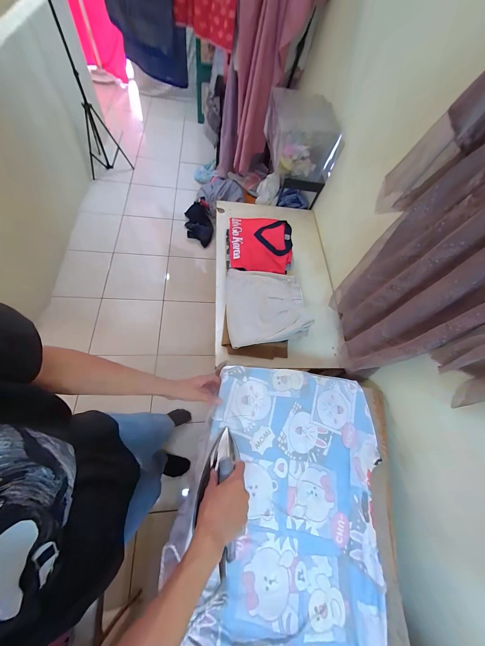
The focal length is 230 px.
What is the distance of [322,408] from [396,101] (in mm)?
1173

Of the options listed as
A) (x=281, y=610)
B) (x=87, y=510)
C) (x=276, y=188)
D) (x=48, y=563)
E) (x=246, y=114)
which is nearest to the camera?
(x=48, y=563)

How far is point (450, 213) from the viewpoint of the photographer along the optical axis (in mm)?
467

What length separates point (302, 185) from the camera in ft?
3.526

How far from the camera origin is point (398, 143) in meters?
0.919

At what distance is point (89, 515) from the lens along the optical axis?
37.7cm

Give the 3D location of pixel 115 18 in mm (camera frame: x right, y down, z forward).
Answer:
(-881, -2107, 1579)

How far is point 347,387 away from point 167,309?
135.0cm

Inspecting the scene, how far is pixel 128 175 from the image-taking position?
230.9 cm

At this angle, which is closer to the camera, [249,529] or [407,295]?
[249,529]

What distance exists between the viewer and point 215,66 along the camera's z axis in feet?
5.358

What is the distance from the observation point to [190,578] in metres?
0.323

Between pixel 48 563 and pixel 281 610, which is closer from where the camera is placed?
pixel 48 563

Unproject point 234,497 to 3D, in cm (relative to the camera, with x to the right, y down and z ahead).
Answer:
(-1.5, 31.9, 41.7)

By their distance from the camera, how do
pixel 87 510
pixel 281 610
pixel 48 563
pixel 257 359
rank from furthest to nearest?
1. pixel 257 359
2. pixel 281 610
3. pixel 87 510
4. pixel 48 563

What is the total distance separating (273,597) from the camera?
45.3cm

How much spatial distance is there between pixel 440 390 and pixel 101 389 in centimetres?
72.2

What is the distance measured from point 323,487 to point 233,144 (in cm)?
196.7

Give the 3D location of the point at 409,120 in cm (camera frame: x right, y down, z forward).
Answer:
(62.9, -76.2, 85.8)

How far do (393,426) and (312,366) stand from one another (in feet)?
0.931

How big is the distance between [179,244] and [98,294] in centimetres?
79.0

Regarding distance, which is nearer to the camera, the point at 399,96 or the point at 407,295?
the point at 407,295

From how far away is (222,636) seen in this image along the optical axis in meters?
0.417
